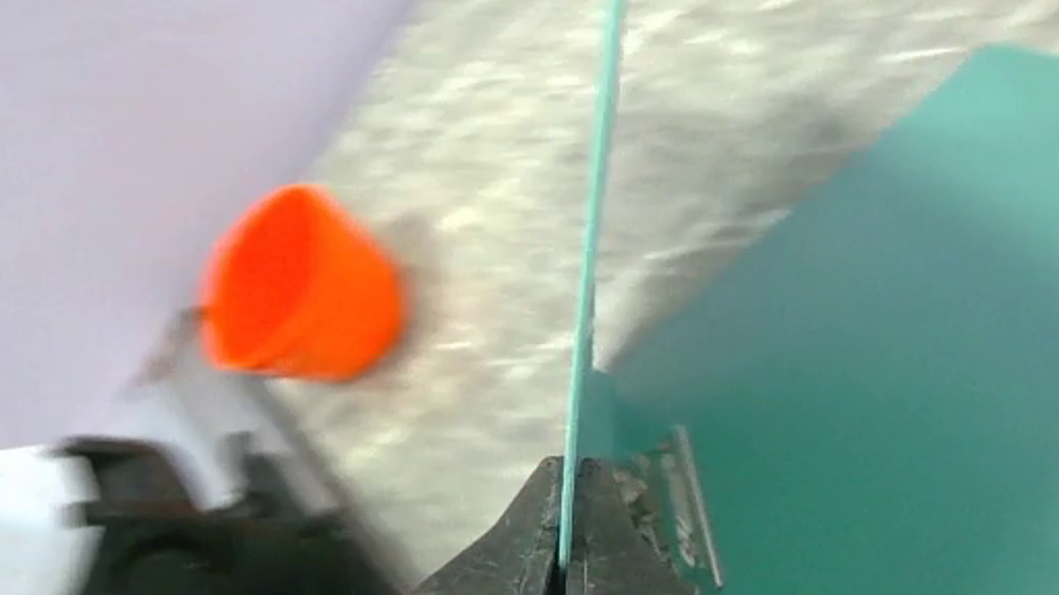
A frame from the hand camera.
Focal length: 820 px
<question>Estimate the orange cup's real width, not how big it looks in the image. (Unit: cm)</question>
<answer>12.7cm</answer>
